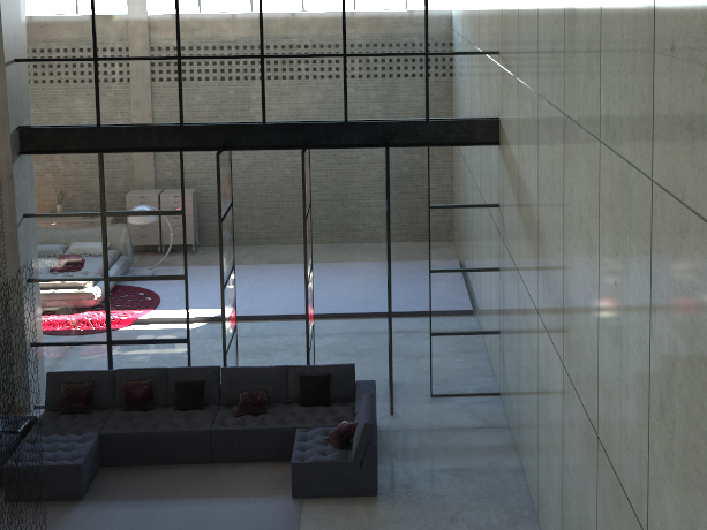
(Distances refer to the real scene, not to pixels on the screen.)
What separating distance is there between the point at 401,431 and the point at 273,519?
2.44m

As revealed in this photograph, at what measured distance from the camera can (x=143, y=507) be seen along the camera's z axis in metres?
11.9

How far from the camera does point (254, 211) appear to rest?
21.8 meters

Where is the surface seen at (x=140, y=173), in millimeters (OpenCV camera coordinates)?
(-2815, -1218, 13555)

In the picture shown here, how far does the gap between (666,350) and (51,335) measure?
33.3ft

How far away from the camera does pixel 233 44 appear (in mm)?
13042

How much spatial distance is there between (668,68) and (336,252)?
52.4 ft

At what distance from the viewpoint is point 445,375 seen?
563 inches

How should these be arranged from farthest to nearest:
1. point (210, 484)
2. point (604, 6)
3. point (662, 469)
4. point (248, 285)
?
point (248, 285), point (210, 484), point (604, 6), point (662, 469)

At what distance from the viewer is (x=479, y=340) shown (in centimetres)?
1415

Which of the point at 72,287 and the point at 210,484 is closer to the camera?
the point at 210,484

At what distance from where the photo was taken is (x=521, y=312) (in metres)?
11.8

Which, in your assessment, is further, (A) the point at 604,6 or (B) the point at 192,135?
(B) the point at 192,135

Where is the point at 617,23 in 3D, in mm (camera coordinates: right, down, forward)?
(1780, -1606, 6581)

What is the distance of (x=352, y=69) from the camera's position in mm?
13114

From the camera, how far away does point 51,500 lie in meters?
12.1

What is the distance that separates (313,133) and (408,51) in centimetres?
167

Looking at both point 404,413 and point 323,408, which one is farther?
point 404,413

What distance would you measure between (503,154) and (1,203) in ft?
21.3

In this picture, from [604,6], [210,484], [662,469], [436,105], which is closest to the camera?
[662,469]

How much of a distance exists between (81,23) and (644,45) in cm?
900

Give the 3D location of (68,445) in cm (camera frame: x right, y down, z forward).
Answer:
(-325, 201, 1242)

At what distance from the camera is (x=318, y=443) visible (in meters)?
12.2
